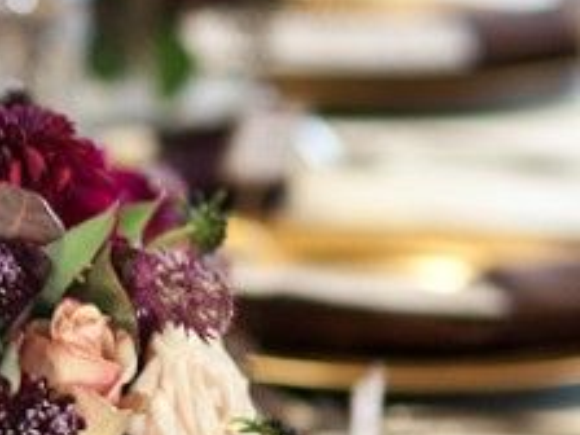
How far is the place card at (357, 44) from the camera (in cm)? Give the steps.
Edges: (261, 44), (477, 43)
Real size ≈ 12.5 cm
Size in pixels = √((477 - 261)² + (44 - 43)²) = 216 px
Focal length ≈ 6130 px
Depth = focal length × real size / size in pixels = 6130 × 12.5 / 216 = 354.7 cm
